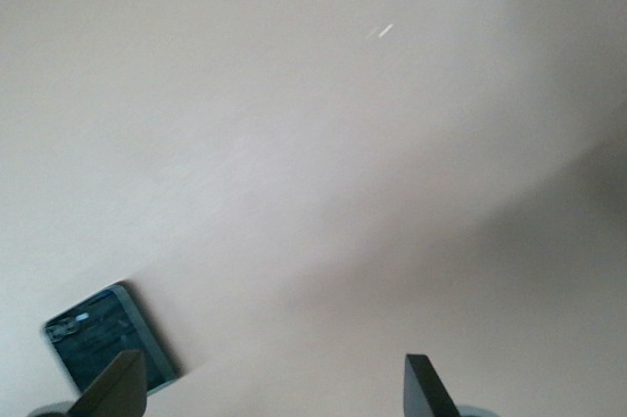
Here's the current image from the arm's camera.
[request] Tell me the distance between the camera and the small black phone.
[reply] About 32.8 cm.
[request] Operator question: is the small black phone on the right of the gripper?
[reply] No
